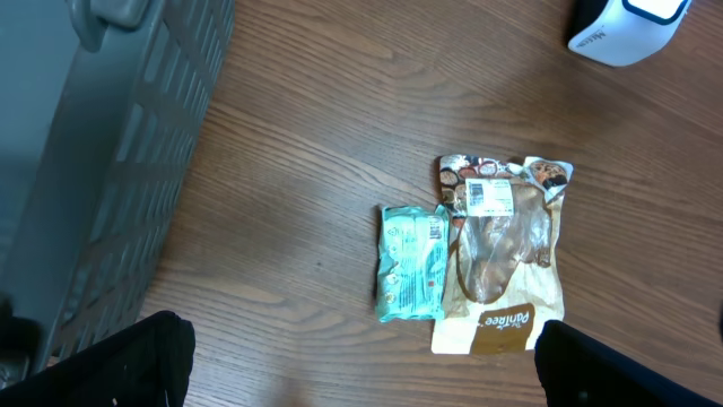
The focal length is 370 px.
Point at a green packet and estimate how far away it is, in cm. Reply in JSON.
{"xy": [415, 227], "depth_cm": 38.1}
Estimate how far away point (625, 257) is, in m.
0.465
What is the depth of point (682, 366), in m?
0.494
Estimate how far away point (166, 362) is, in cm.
8.8
